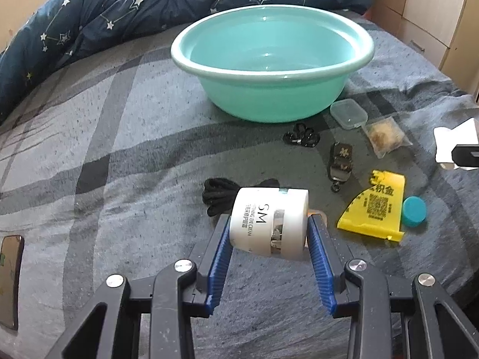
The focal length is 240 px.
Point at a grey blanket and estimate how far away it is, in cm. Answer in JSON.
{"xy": [82, 133], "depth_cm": 30.2}
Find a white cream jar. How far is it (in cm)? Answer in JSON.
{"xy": [270, 225], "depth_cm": 10.3}
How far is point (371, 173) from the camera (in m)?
0.244
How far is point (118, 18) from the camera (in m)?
0.447
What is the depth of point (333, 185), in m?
0.235
